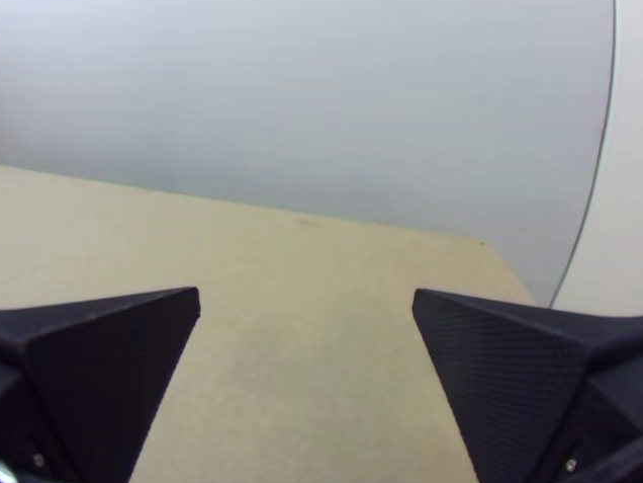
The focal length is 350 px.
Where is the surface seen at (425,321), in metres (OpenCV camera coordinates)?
(0.032, 0.025, 0.101)

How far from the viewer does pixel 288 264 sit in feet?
1.327

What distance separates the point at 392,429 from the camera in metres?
0.211

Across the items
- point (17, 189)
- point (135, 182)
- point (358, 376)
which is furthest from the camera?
point (135, 182)

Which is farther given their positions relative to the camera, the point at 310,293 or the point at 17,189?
the point at 17,189

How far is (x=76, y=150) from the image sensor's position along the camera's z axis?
700 mm

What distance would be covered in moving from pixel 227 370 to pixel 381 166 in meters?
0.502

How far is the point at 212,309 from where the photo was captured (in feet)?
1.015

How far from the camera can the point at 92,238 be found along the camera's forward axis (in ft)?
1.256

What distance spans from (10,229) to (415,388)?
0.545m

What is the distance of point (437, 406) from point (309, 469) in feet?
0.353

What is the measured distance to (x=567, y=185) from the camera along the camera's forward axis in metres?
0.614

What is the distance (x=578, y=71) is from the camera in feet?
1.682

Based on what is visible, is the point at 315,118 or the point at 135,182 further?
the point at 135,182

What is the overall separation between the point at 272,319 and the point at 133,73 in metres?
0.644

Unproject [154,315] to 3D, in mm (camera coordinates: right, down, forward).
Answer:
(-41, 19, 77)

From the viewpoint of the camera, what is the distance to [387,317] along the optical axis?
1.090ft

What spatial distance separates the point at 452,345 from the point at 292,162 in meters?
0.610

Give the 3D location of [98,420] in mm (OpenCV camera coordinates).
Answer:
(-44, 38, 53)

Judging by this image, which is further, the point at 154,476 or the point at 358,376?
the point at 358,376

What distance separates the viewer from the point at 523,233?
669mm

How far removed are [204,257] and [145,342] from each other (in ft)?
1.091

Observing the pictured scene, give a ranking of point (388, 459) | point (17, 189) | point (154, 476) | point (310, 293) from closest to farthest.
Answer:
point (154, 476) < point (388, 459) < point (310, 293) < point (17, 189)
